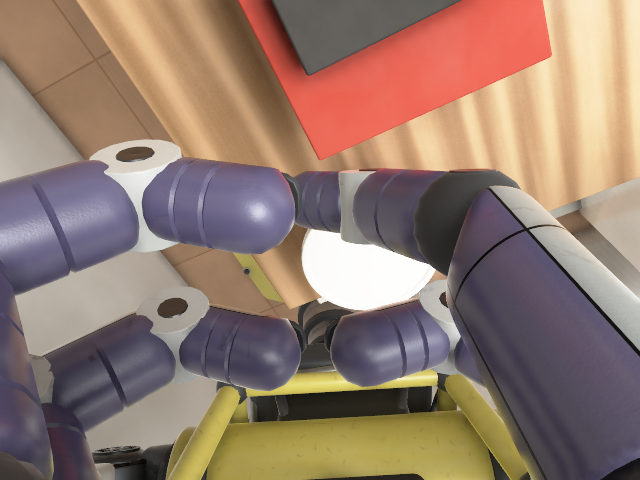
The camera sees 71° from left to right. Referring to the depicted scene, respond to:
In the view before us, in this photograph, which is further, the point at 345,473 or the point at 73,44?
the point at 73,44

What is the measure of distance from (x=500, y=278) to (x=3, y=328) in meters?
0.09

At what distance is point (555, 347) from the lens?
0.07 meters

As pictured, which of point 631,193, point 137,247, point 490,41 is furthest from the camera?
point 631,193

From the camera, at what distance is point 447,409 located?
0.73 m

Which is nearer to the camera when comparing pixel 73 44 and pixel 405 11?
pixel 405 11

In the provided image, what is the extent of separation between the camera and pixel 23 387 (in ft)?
0.24

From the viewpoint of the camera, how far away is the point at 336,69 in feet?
0.92

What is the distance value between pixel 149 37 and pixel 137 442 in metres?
0.97

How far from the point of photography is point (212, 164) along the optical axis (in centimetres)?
12.7

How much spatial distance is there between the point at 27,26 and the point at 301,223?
1.20 meters

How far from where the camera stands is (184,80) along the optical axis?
36.3cm

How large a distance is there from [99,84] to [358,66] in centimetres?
106.9

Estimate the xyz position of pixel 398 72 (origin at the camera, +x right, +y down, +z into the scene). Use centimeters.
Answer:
(4.9, -10.4, 28.2)

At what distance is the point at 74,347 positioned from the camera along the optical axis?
147 mm

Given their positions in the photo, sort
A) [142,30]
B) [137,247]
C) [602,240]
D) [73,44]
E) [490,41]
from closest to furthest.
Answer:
[137,247], [490,41], [142,30], [73,44], [602,240]

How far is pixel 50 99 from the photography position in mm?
1151

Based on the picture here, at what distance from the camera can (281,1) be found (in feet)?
0.78

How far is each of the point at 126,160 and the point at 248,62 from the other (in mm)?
258

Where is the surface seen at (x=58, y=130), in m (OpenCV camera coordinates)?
(-0.686, -0.287, 1.187)

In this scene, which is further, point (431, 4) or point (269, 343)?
point (431, 4)

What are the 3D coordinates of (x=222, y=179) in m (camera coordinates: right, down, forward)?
(-0.026, -0.016, 0.120)
